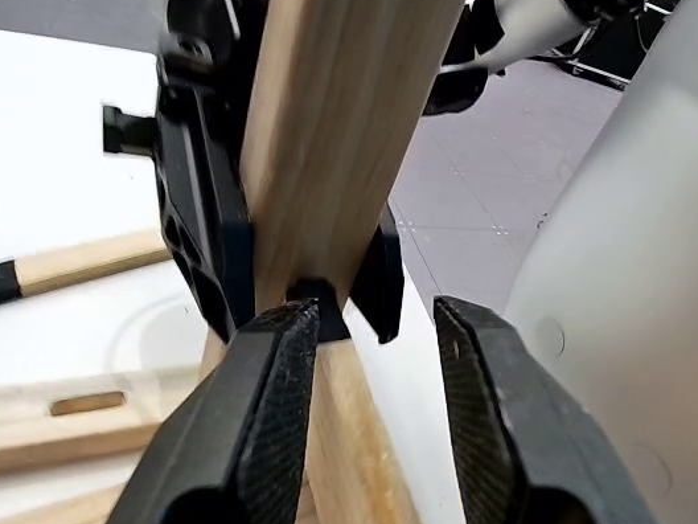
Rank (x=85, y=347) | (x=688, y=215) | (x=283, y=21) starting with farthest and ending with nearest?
1. (x=85, y=347)
2. (x=688, y=215)
3. (x=283, y=21)

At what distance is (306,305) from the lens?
87 mm

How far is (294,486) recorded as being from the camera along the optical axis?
74mm

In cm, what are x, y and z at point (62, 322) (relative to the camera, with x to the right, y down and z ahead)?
(-16.3, 3.5, 23.5)

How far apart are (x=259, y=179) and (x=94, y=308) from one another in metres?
0.201

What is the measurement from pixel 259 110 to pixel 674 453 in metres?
0.182

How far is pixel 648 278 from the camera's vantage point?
15.1 cm

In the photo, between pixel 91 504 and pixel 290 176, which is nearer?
pixel 290 176

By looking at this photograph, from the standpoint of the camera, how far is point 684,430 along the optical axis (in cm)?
13.7

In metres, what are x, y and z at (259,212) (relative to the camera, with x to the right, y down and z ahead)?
(-0.023, -0.013, 0.104)

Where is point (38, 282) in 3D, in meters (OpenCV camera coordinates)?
(-0.174, 0.012, 0.233)

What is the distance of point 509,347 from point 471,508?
2.9 cm

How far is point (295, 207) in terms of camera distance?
0.105 m

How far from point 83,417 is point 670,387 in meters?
0.247

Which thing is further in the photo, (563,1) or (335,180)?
(563,1)

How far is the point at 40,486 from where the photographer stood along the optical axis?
164mm

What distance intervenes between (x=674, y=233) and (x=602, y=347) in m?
0.052

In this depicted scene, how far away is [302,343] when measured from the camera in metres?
0.082

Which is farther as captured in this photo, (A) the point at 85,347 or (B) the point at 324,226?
(A) the point at 85,347

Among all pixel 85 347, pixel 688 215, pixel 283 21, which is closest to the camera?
pixel 283 21

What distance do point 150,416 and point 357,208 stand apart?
15.7 centimetres

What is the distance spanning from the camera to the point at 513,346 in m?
0.068

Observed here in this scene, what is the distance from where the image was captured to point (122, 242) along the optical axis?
265 mm
